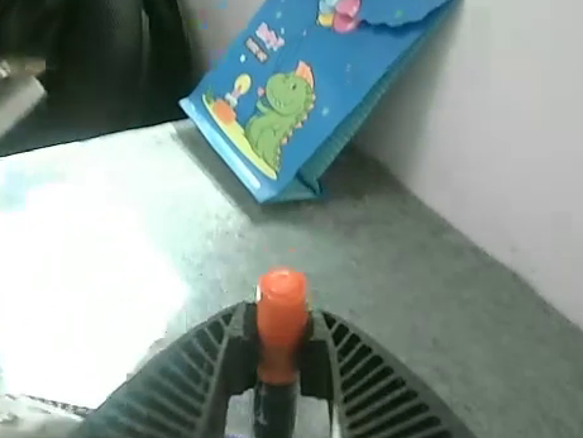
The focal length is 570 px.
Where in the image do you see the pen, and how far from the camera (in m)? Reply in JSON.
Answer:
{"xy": [281, 304], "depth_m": 0.117}

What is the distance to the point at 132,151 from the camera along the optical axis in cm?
61.4

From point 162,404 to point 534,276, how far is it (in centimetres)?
48.4

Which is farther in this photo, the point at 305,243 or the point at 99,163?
the point at 99,163

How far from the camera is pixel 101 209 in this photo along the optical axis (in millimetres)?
538

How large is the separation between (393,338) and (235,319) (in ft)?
1.171

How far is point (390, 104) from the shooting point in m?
0.601

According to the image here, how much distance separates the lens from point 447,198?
1.878 ft

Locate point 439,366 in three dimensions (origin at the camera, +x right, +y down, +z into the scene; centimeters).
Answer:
(11.5, 11.4, 43.9)

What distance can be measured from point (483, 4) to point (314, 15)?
0.558ft

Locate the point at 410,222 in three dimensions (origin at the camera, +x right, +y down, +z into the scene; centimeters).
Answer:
(12.0, 0.3, 57.1)

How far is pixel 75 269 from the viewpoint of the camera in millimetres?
479

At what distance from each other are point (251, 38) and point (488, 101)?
0.873ft

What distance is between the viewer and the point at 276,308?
118 mm

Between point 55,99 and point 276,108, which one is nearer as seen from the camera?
point 276,108

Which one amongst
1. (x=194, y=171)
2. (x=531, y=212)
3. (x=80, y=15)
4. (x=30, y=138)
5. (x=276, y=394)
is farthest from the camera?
(x=30, y=138)

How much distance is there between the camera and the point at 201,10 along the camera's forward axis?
2.875ft

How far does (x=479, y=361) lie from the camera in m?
0.447
